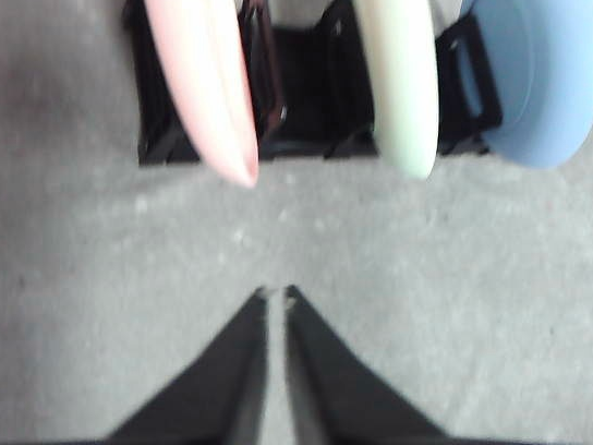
**Question:** Gripper tips nearest to the green plate located at <391, 43> or the pink plate located at <195, 43>?
**Answer:** pink plate

**Question:** lateral/vertical alignment correction for the blue plate located at <543, 43>
Answer in centimetres. No need to be exact. Count right and up as positive.
**Answer:** +20, +4

**Question:** tcp to the blue plate located at <543, 43> along the approach axis, how far
Answer in centimetres. No need to be exact.
**Answer:** 28

